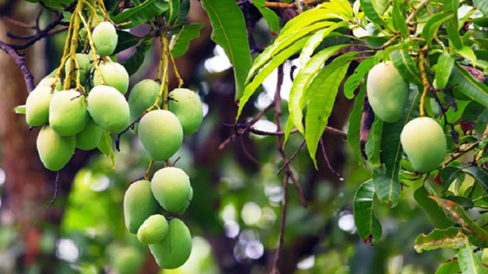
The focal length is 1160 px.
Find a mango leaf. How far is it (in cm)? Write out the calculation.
Pixel: (323, 100)
Edges: (314, 164), (341, 55)
Apparent size = √((341 − 314)² + (164 − 55)²) = 112 px
True size ≈ 19.4 cm
Distance = focal length × true size ÷ apparent size = 1160 × 19.4 ÷ 112 = 200.9 cm
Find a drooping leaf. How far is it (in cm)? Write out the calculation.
Pixel: (366, 214)
Edges: (362, 183), (372, 244)
Apparent size = √((372 − 362)² + (244 − 183)²) = 62 px
True size ≈ 11.2 cm
Distance = focal length × true size ÷ apparent size = 1160 × 11.2 ÷ 62 = 209.5 cm
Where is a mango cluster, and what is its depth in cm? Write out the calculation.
Pixel: (393, 109)
Edges: (372, 67), (438, 167)
Apparent size = √((438 − 372)² + (167 − 67)²) = 120 px
True size ≈ 17.7 cm
Distance = focal length × true size ÷ apparent size = 1160 × 17.7 ÷ 120 = 171.1 cm
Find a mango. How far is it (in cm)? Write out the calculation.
Pixel: (387, 91)
Edges: (381, 63), (393, 121)
Apparent size = √((393 − 381)² + (121 − 63)²) = 59 px
True size ≈ 9.0 cm
Distance = focal length × true size ÷ apparent size = 1160 × 9.0 ÷ 59 = 176.9 cm
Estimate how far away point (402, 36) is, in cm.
182.4
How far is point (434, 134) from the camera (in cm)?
170.3
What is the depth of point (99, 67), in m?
1.89
